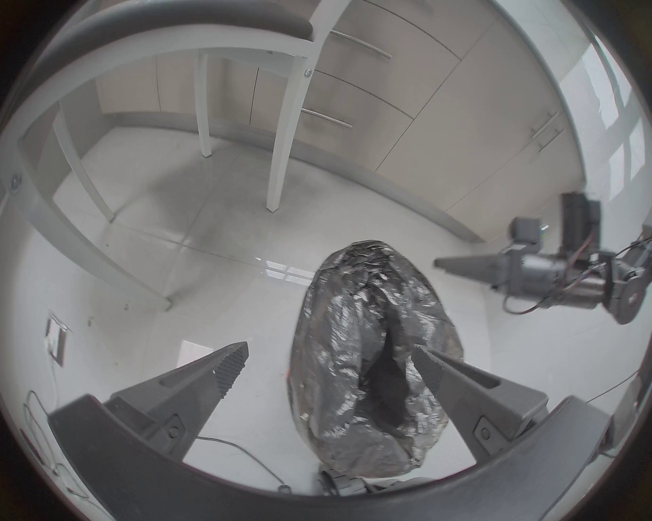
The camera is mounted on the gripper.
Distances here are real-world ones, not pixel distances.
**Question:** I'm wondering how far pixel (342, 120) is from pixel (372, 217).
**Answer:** 34.3 cm

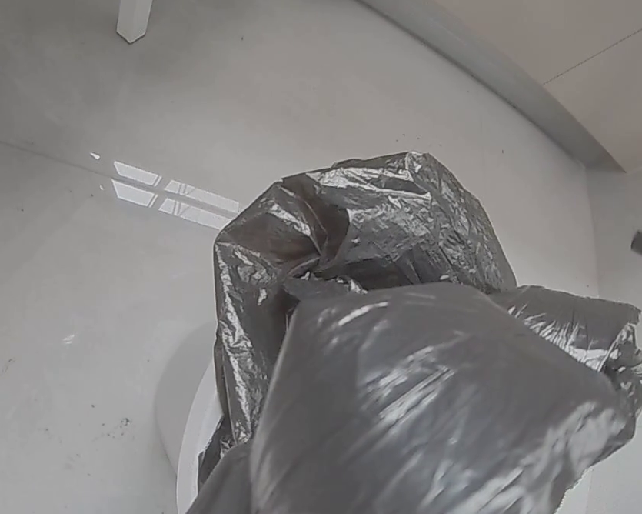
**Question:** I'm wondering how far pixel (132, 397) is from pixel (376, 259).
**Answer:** 31.5 cm

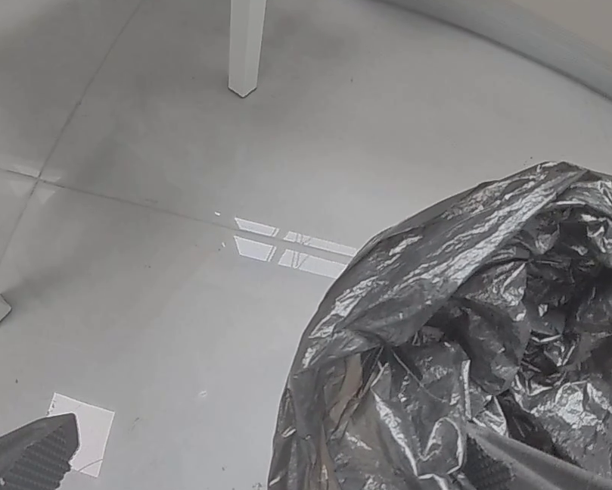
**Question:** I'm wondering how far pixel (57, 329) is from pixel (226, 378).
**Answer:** 16.4 cm

